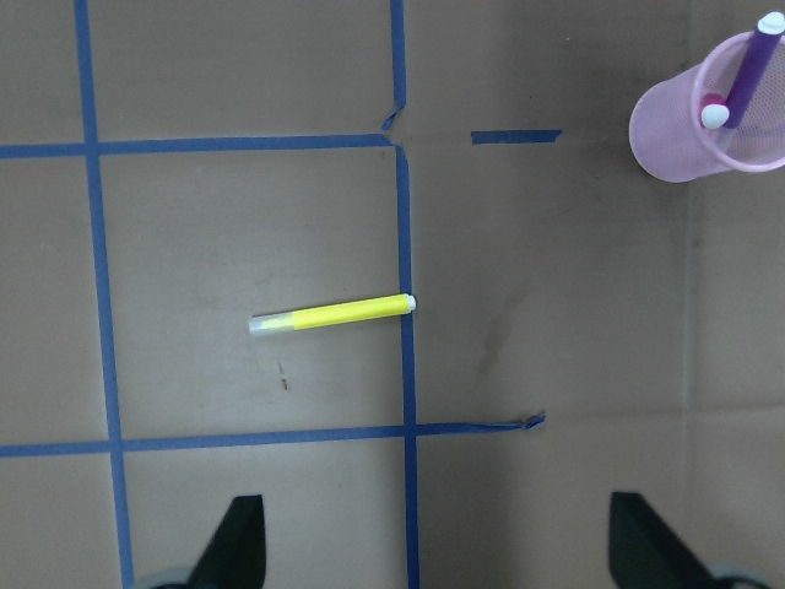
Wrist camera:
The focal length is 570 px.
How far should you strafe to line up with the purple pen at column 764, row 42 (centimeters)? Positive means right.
+21.7

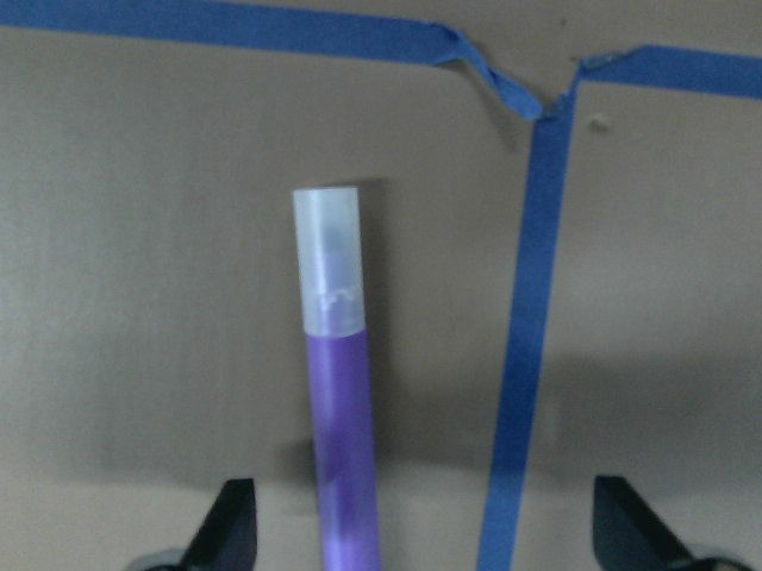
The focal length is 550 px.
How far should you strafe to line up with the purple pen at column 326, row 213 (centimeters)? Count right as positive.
-2.6

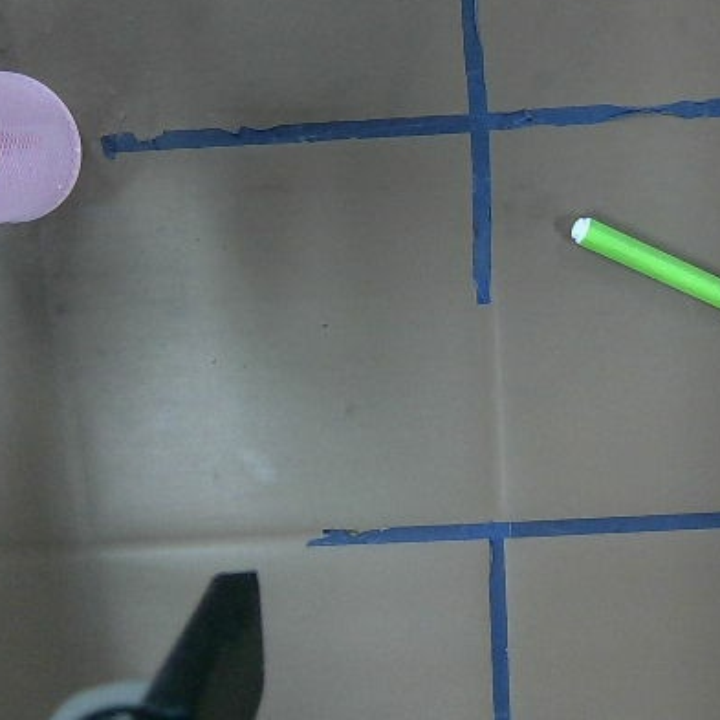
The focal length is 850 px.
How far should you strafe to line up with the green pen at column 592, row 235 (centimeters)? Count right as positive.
+6.4

